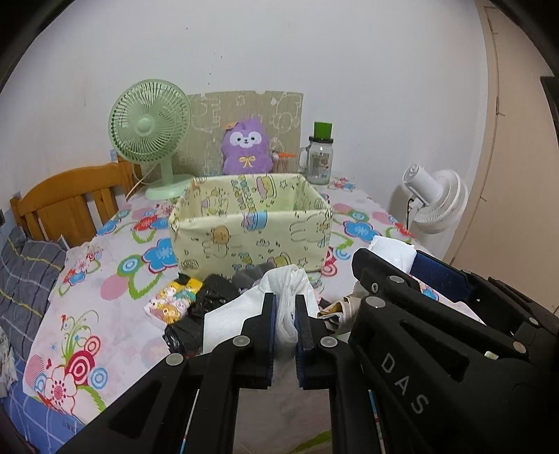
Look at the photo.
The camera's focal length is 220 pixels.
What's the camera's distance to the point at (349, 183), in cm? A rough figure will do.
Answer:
about 65 centimeters
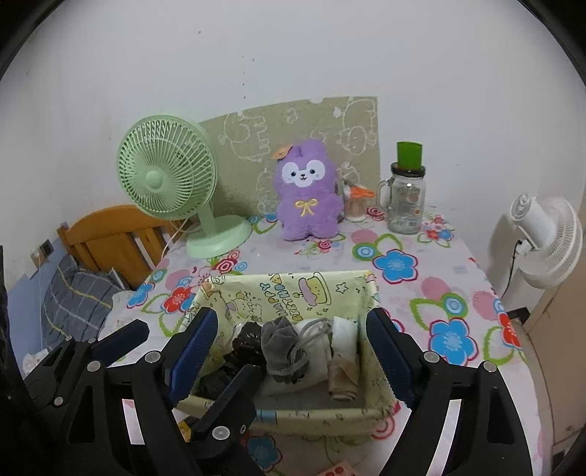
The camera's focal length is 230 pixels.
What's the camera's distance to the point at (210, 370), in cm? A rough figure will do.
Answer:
about 22 centimeters
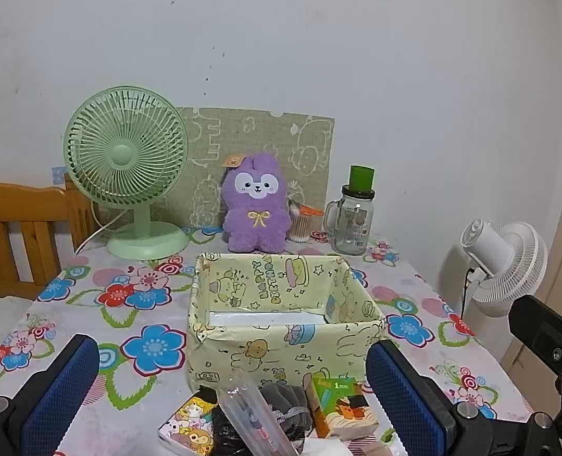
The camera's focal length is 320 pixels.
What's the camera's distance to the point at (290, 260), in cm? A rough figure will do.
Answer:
about 42 centimeters
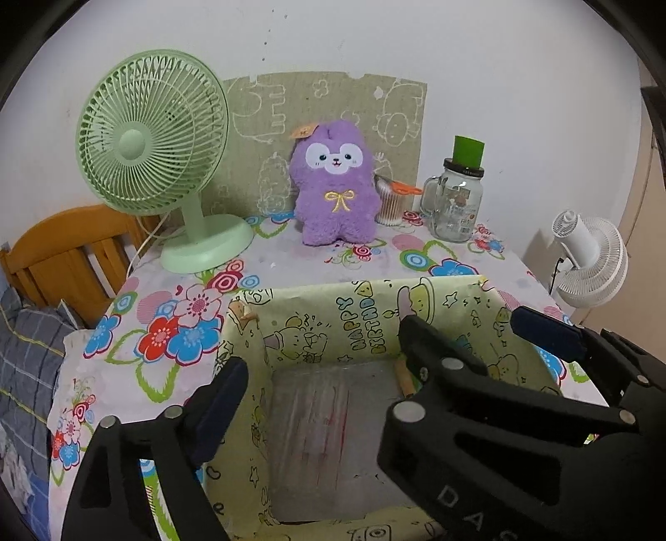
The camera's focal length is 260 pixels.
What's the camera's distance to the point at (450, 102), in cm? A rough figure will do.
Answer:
about 37 centimeters
